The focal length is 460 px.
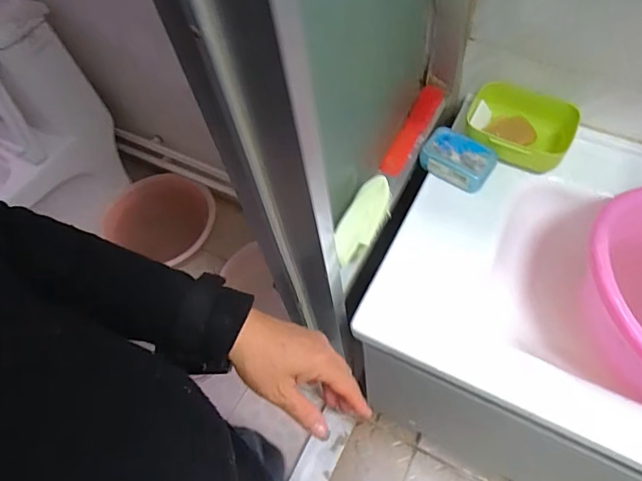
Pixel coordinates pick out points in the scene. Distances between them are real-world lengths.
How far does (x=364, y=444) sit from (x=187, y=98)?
118.2 centimetres

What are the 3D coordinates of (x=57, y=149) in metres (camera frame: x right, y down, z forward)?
(-0.827, -0.290, 1.541)

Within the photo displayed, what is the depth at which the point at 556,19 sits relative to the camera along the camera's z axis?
0.628 meters

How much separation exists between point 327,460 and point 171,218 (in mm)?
927

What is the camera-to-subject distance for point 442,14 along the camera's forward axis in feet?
2.262

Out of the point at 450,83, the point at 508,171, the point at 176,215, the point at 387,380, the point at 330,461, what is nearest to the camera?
the point at 508,171

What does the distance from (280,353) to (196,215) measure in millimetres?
1301

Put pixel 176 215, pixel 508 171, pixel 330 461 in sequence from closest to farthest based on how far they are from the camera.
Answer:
pixel 508 171, pixel 330 461, pixel 176 215

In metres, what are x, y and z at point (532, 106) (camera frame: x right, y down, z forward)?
(0.347, -0.218, 0.723)

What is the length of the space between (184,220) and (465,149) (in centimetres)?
116.6

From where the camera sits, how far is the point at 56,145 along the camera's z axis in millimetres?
1523

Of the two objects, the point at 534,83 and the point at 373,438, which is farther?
the point at 373,438

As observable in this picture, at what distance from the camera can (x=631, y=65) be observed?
61.6cm

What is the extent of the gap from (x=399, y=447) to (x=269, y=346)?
1020 millimetres

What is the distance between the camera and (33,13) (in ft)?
4.029

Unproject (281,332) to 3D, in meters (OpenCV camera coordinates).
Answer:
(-0.033, 0.081, 0.422)

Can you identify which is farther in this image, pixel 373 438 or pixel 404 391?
pixel 373 438

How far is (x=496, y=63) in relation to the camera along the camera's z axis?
72.9 centimetres

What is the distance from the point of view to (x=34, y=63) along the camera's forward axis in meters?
1.319

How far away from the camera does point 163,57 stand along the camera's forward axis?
1.404 meters

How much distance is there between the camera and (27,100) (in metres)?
1.369

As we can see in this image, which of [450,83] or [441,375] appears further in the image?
[450,83]

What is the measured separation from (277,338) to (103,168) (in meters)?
1.488
